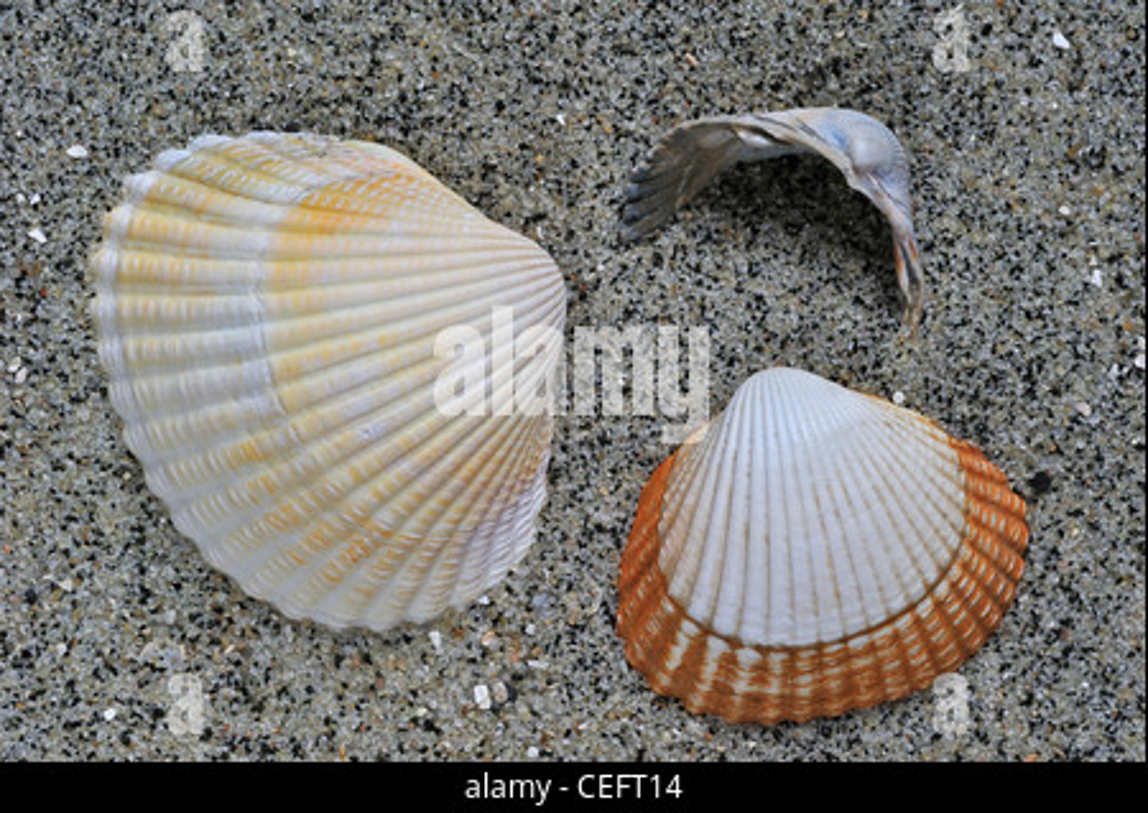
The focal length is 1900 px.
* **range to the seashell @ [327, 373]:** 6 inches.
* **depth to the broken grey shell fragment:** 6 inches.
